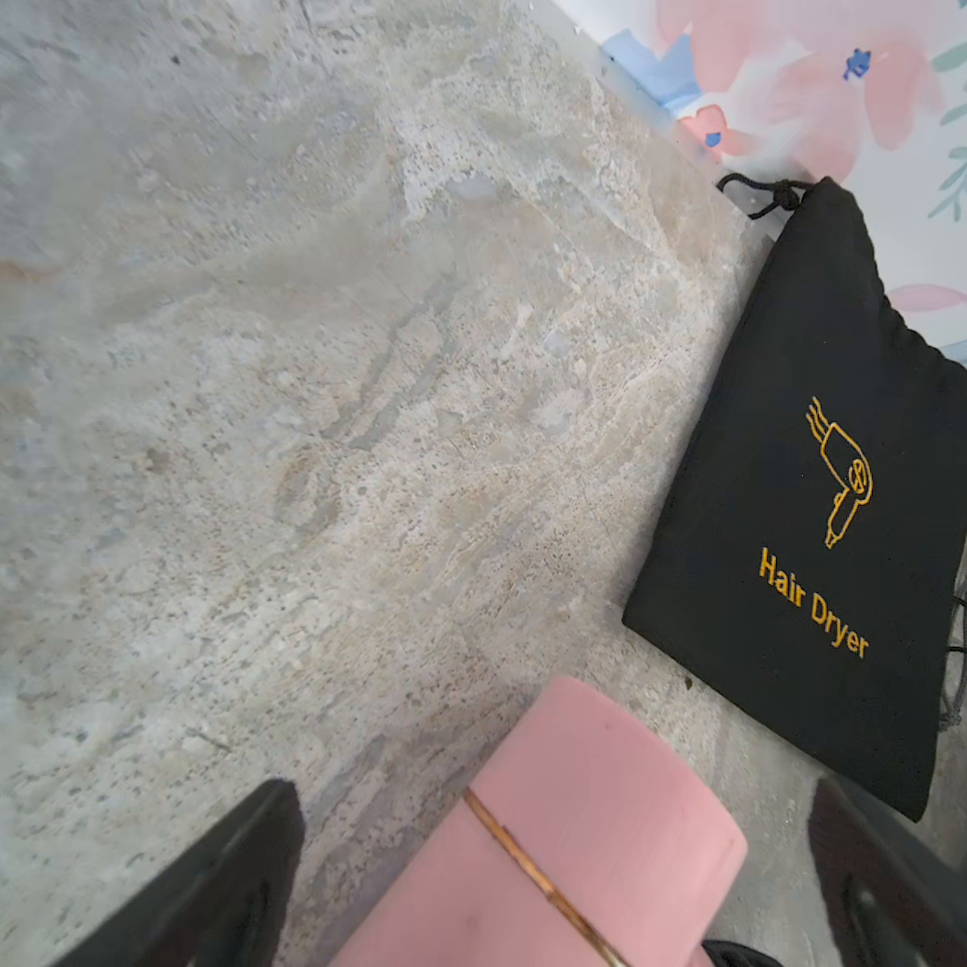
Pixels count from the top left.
Q1. In a left-to-right scan of the image, is the black pouch at (797, 578) met after or before the midpoint?
A1. After

Q2. Which way should the wrist camera pan, left or right, to bring the black pouch at (797, 578) to the middle of the image?
A2. Right

